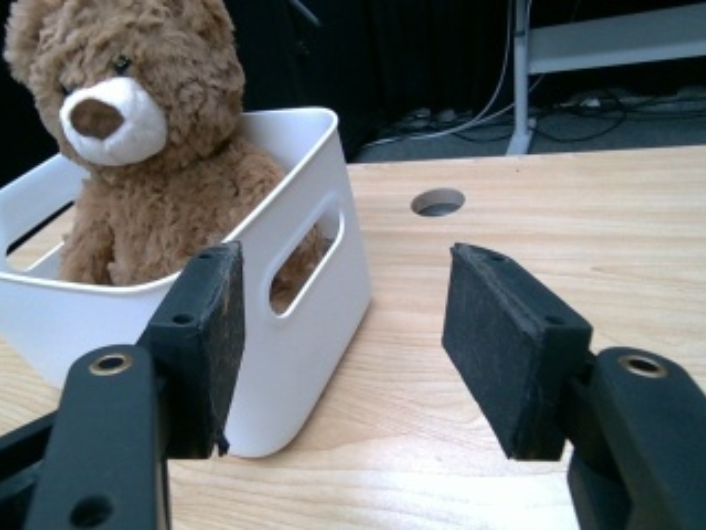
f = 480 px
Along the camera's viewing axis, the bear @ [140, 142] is 26 cm out.
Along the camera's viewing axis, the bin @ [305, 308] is 26 cm out.
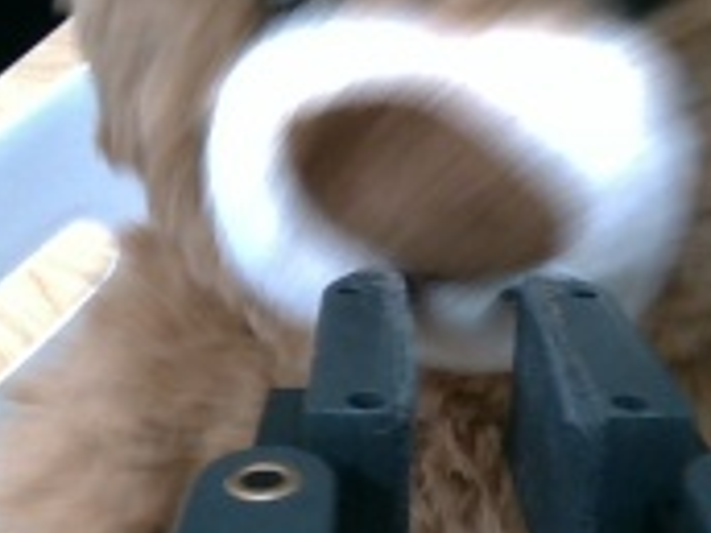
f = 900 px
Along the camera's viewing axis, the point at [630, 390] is 8 cm out.
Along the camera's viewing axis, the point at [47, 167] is 25 cm out.
